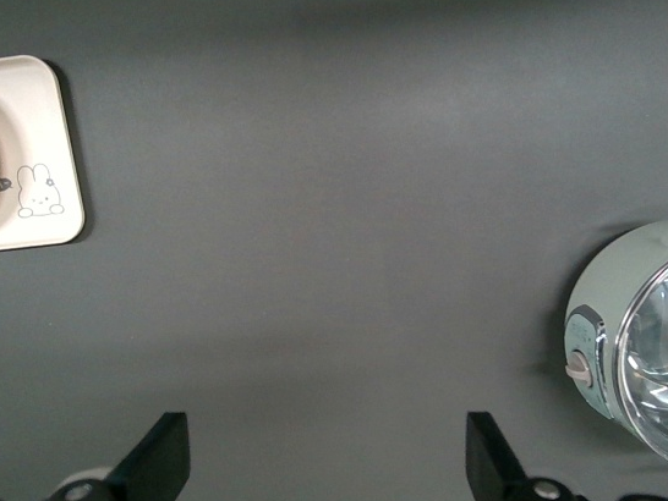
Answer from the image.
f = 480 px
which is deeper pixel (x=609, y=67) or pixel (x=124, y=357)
pixel (x=124, y=357)
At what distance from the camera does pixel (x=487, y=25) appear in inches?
20.9
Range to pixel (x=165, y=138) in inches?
22.8
